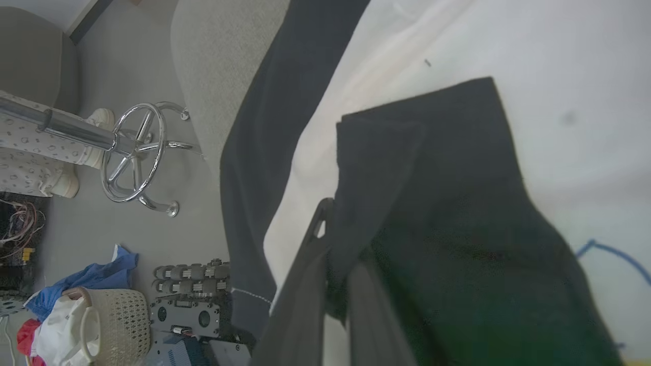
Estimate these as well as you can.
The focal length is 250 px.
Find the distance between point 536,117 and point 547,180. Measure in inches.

0.9 inches

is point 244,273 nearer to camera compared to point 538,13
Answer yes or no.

No

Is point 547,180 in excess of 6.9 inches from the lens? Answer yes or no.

No

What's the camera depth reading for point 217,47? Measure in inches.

7.9 inches

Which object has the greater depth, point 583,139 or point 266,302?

Point 266,302

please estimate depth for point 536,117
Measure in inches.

3.6 inches

